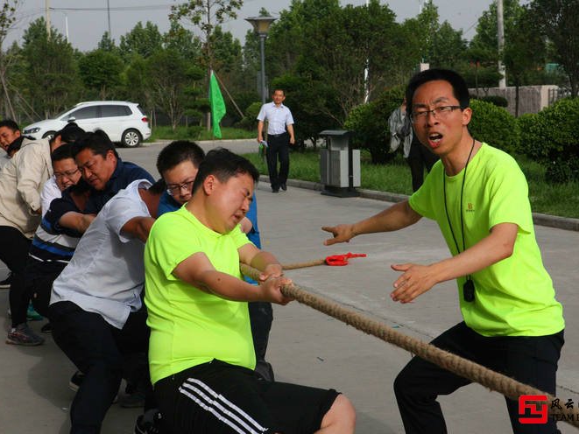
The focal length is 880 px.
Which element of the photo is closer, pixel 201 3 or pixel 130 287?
pixel 130 287

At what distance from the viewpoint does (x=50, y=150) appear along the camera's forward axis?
6586mm

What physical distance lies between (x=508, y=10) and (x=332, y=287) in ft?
159

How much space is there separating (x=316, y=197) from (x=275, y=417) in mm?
11645

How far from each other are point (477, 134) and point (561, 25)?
10192 mm

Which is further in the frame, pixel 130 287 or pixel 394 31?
pixel 394 31

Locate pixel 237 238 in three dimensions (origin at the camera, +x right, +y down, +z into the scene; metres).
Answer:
(-0.20, 0.08, 3.38)

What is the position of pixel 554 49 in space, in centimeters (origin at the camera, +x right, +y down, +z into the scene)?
(737, -466, 2469)

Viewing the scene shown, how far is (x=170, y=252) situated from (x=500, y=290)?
114 centimetres

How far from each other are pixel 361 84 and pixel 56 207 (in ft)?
56.2

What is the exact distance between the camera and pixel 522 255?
3032mm

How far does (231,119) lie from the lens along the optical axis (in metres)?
41.6

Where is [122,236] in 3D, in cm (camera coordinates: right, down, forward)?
(-76, 9, 401)

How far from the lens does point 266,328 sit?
449 cm

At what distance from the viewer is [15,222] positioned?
6.60 m

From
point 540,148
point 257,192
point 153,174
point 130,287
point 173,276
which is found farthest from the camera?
point 153,174

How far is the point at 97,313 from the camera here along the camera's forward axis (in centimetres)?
418

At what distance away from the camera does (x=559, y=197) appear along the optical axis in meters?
11.7

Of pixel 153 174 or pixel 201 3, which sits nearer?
pixel 153 174

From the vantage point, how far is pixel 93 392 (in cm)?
395

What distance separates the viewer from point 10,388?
17.5 feet

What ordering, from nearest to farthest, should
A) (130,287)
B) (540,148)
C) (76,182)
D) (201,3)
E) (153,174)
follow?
(130,287), (76,182), (540,148), (153,174), (201,3)

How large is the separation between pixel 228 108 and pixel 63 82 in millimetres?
7506
